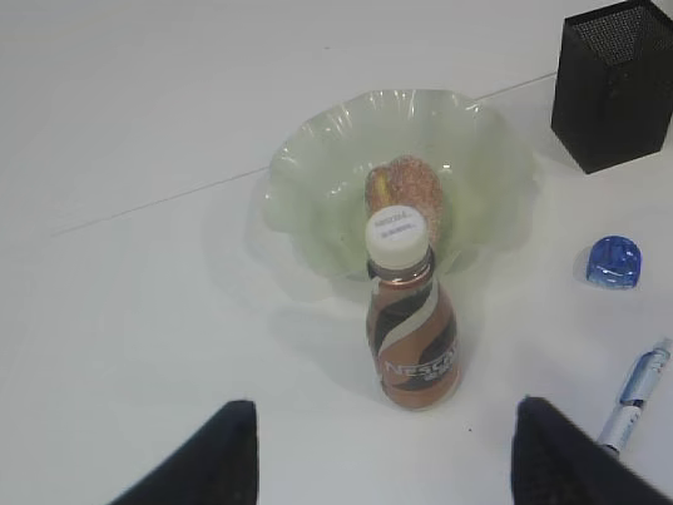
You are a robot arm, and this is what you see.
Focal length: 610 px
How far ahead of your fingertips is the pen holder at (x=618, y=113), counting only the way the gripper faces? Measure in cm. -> 40.2 centimeters
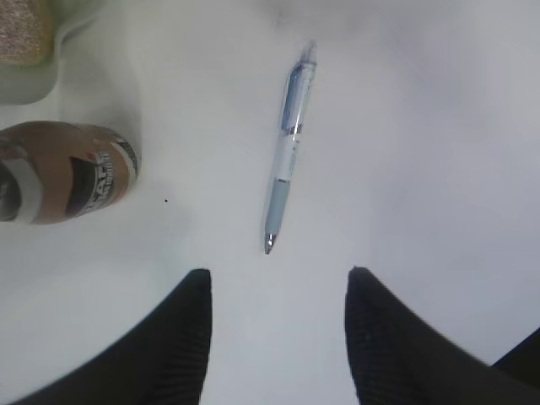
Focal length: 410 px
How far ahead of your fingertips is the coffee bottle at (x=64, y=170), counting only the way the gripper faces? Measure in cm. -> 9.9 centimeters
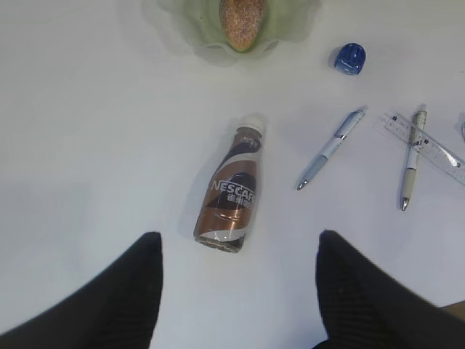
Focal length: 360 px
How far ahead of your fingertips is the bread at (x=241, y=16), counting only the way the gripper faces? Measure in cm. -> 39.5 centimeters
